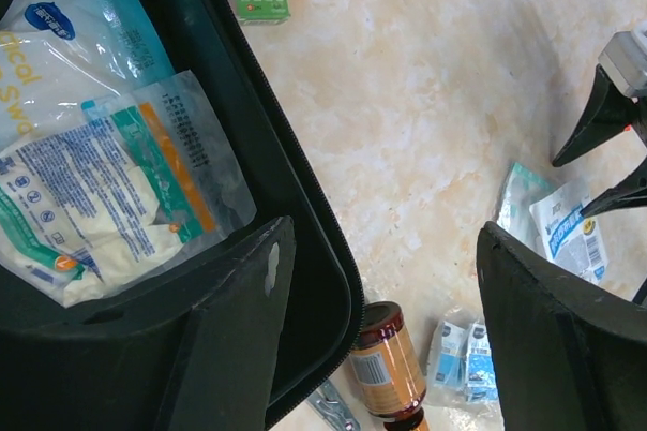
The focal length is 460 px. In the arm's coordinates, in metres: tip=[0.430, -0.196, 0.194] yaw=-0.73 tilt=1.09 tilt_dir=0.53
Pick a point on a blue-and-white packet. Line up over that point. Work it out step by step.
Blue-and-white packet: pixel (38, 45)
Spot straight below the gripper: (245, 235)
Error right in the image ≈ -0.113 m
Error up in the image ≈ 0.088 m
Image right, in the arm's axes = (cos(yaw), sin(yaw)) = (cos(-0.73), sin(-0.73)) = (0.745, -0.667)
Image up, in the arm's axes = (-sin(yaw), cos(yaw)) = (0.667, 0.745)
Move = error right × image right + error up × image up = -0.113 × (0.745, -0.667) + 0.088 × (0.667, 0.745) = (-0.025, 0.141) m
New position = tip + move = (0.430, -0.196) + (-0.025, 0.141) = (0.405, -0.055) m
Length of the move = √((-0.025)² + 0.141²) = 0.143 m
Lined up to begin with (within 0.02 m)? 0.143 ≥ 0.02, so no
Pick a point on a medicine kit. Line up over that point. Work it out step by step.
Medicine kit: pixel (295, 163)
Spot straight below the gripper: (245, 235)
Error right in the image ≈ 0.002 m
Error up in the image ≈ 0.035 m
Image right, in the arm's axes = (cos(yaw), sin(yaw)) = (cos(-0.73), sin(-0.73)) = (0.745, -0.667)
Image up, in the arm's axes = (-sin(yaw), cos(yaw)) = (0.667, 0.745)
Move = error right × image right + error up × image up = 0.002 × (0.745, -0.667) + 0.035 × (0.667, 0.745) = (0.025, 0.025) m
New position = tip + move = (0.430, -0.196) + (0.025, 0.025) = (0.455, -0.171) m
Length of the move = √(0.025² + 0.025²) = 0.035 m
Lined up to begin with (within 0.02 m)? 0.035 ≥ 0.02, so no
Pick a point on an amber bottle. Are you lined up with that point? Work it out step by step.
Amber bottle: pixel (388, 361)
Spot straight below the gripper: (245, 235)
Error right in the image ≈ 0.086 m
Error up in the image ≈ -0.081 m
Image right, in the arm's axes = (cos(yaw), sin(yaw)) = (cos(-0.73), sin(-0.73)) = (0.745, -0.667)
Image up, in the arm's axes = (-sin(yaw), cos(yaw)) = (0.667, 0.745)
Move = error right × image right + error up × image up = 0.086 × (0.745, -0.667) + (-0.081) × (0.667, 0.745) = (0.010, -0.118) m
New position = tip + move = (0.430, -0.196) + (0.010, -0.118) = (0.440, -0.314) m
Length of the move = √(0.010² + (-0.118)²) = 0.118 m
Lined up (within 0.02 m)? 0.118 ≥ 0.02, so no
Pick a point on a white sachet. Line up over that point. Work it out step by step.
White sachet: pixel (566, 238)
Spot straight below the gripper: (245, 235)
Error right in the image ≈ 0.302 m
Error up in the image ≈ -0.001 m
Image right, in the arm's axes = (cos(yaw), sin(yaw)) = (cos(-0.73), sin(-0.73)) = (0.745, -0.667)
Image up, in the arm's axes = (-sin(yaw), cos(yaw)) = (0.667, 0.745)
Move = error right × image right + error up × image up = 0.302 × (0.745, -0.667) + (-0.001) × (0.667, 0.745) = (0.224, -0.202) m
New position = tip + move = (0.430, -0.196) + (0.224, -0.202) = (0.654, -0.398) m
Length of the move = √(0.224² + (-0.202)²) = 0.302 m
Lined up to begin with (within 0.02 m)? 0.302 ≥ 0.02, so no
